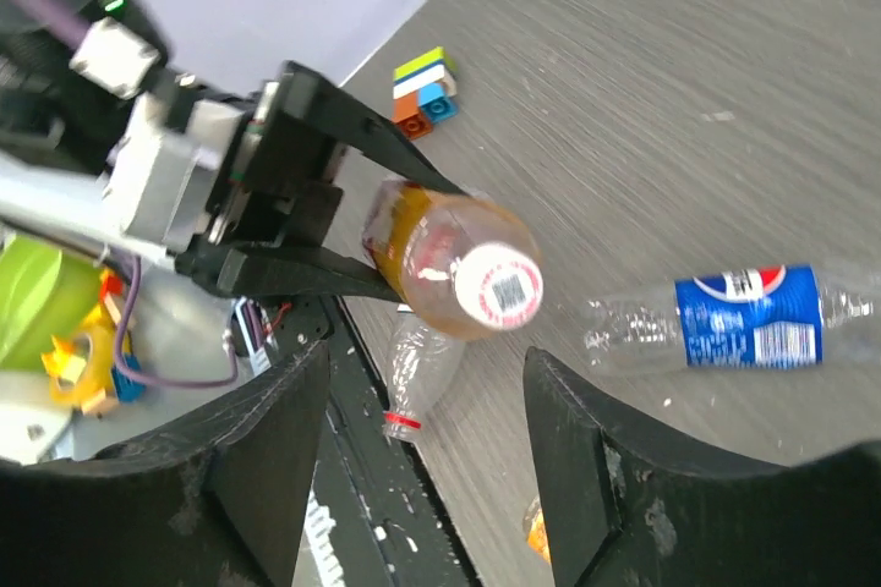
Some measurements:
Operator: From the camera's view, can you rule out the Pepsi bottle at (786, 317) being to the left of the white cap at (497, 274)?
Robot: yes
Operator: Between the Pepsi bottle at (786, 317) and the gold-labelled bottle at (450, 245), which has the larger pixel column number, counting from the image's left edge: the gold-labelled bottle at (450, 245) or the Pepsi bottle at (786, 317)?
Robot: the Pepsi bottle
